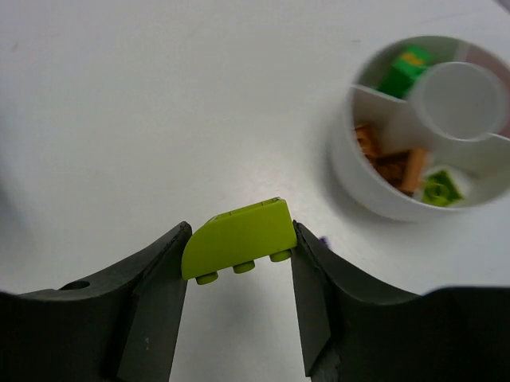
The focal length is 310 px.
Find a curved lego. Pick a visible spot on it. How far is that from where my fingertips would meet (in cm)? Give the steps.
Where the fingertips would meet: pixel (241, 230), depth ≈ 14.9 cm
Curved lego: pixel (247, 234), depth ≈ 12.3 cm
Ahead = object depth - fingertip depth = 12.3 - 14.9 = -2.6 cm
Right of the fingertips ≈ 0.3 cm
Down from the fingertips ≈ -0.1 cm
Distance = √(ahead² + right² + down²) = √((-2.6)² + 0.3² + (-0.1)²) = 2.6 cm
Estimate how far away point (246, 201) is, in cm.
32.5
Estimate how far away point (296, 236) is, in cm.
13.1
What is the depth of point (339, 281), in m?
0.080
